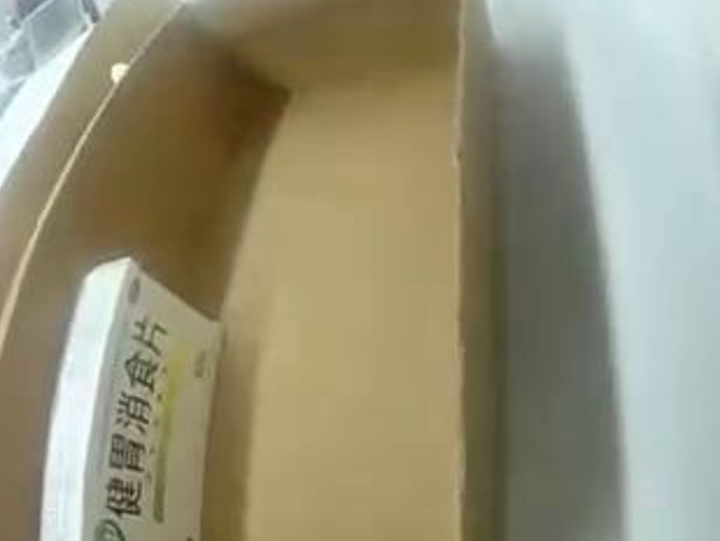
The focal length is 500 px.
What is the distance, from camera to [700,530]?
4.19 inches

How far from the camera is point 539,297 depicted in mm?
167

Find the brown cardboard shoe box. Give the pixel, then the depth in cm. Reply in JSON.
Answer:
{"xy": [355, 267], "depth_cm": 19.9}

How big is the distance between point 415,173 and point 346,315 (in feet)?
0.229

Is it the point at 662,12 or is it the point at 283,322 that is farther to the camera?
the point at 662,12

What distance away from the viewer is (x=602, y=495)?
0.125 m

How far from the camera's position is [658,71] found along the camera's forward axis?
203mm

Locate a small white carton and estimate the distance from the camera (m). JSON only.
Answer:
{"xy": [129, 441], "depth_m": 0.147}

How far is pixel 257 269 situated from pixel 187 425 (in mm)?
75

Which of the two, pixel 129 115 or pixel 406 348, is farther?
pixel 129 115

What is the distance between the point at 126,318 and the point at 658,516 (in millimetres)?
185

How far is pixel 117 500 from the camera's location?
0.135 metres

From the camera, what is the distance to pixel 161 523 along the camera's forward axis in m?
0.150

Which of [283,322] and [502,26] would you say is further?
[502,26]

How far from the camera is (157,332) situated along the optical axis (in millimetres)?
170

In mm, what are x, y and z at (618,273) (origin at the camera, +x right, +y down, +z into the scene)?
(92, -1, 160)

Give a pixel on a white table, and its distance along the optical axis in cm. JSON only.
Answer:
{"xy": [634, 383], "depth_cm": 13.9}

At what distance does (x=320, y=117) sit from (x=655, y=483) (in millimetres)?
230

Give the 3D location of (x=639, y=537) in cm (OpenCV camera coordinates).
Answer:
(8.2, 7.9, 11.4)

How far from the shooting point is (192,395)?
0.602 feet
